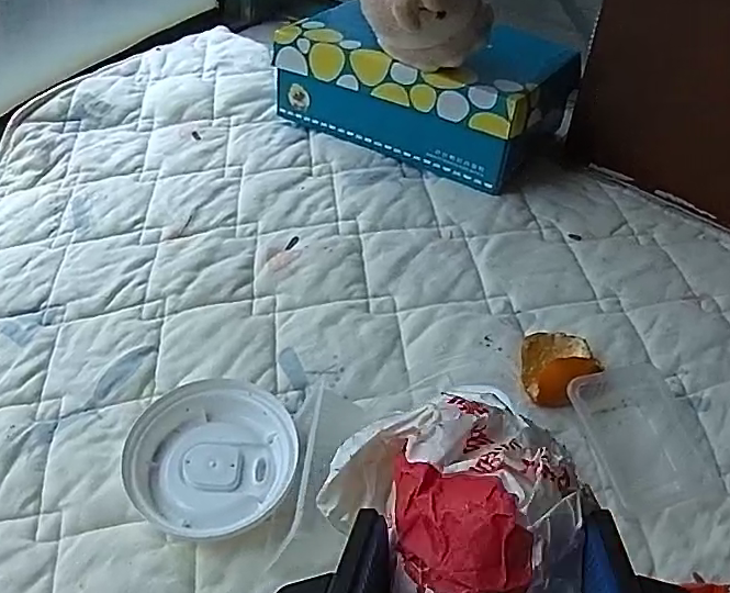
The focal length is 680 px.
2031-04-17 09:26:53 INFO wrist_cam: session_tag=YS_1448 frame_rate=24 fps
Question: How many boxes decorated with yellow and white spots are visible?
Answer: There is one such box.

Question: What's the depth of the surface at x=288, y=79 in this frame? (Unit: cm) A rough figure will do.
Answer: Around 57 centimeters.

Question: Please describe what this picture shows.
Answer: A gripper holds crumpled red and white paper above a stained, quilted white surface, on which lie a round white plastic lid, a piece of orange peel, a clear plastic container and a spotted blue box with a plush object on top.

Question: How far are the red-printed wrapper at x=481, y=547 and the surface at x=596, y=316 from each other? (Unit: cm) A rough figure will do.
Answer: Around 36 centimeters.

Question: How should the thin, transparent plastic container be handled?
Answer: Gently, by its rim

Question: The surface at x=211, y=493 or the red-printed wrapper at x=481, y=547, farther from camera?
Answer: The surface at x=211, y=493.

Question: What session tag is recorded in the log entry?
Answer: YS_1448

